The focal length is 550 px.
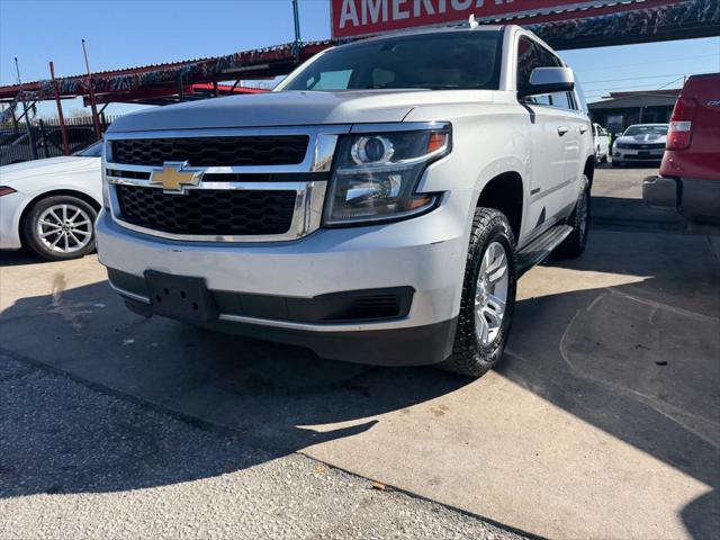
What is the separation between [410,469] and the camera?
220 cm

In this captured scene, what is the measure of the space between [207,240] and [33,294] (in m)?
3.24

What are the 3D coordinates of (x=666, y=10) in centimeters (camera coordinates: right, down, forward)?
(487, -412, 878)

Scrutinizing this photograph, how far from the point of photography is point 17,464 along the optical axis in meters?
2.27

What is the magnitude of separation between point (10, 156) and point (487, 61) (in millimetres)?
18514

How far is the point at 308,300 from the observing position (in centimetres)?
219

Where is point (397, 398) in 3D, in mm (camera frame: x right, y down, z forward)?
(189, 644, 2766)

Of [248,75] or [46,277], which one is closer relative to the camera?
[46,277]

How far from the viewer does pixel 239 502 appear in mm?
2021

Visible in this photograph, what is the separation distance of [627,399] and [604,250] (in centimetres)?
381

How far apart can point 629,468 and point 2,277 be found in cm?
561

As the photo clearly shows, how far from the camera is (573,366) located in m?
3.11

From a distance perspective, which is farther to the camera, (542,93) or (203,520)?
(542,93)

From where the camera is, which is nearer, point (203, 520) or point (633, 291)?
point (203, 520)

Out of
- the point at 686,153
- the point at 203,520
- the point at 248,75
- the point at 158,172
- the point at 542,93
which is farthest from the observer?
the point at 248,75

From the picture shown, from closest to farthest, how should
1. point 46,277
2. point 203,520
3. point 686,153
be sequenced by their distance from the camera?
point 203,520, point 686,153, point 46,277

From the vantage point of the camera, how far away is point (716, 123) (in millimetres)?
3957

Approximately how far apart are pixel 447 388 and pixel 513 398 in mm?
332

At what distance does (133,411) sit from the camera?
8.74 ft

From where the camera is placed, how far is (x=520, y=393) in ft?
9.23

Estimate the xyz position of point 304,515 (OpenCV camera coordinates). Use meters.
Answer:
(-0.20, 0.87, 1.96)

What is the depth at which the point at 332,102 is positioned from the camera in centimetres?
225

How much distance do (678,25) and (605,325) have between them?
7.71 metres
